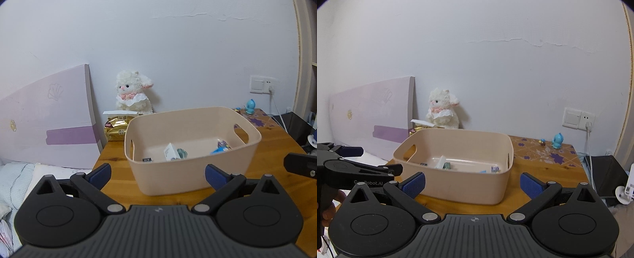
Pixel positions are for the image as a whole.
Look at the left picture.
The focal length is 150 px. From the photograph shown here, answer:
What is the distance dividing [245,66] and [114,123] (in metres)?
0.654

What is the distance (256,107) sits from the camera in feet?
2.246

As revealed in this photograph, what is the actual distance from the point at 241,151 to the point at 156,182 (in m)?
0.175

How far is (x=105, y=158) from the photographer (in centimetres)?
45.8

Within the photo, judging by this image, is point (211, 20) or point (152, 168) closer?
point (152, 168)

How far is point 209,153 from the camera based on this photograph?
1.393 feet

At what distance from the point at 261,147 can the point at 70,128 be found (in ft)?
2.782

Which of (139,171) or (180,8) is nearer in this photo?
(139,171)

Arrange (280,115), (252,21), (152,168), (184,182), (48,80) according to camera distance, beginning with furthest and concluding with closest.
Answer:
(280,115)
(48,80)
(252,21)
(184,182)
(152,168)

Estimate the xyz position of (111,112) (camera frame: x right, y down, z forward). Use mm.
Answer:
(-171, -64, 509)

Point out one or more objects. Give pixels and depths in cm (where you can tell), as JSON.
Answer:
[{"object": "small white box", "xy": [171, 151], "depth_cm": 36.8}, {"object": "wooden table", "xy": [118, 158], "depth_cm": 45.0}, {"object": "crinkled gold foil packet", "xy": [116, 127], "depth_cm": 52.0}, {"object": "dark little box", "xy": [147, 159]}, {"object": "fluffy white plush lamb", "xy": [132, 97], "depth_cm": 57.4}, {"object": "smooth beige plastic bin", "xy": [198, 170], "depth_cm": 26.0}]

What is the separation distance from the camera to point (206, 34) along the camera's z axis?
531 millimetres

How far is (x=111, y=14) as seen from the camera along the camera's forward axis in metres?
0.492

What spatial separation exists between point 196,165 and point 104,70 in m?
0.609

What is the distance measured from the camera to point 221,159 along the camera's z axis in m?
0.251

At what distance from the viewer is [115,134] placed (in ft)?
1.704

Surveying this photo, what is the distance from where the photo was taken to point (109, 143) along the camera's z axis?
20.90 inches

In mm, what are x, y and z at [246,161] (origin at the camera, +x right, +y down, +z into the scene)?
(185, 65, 273)
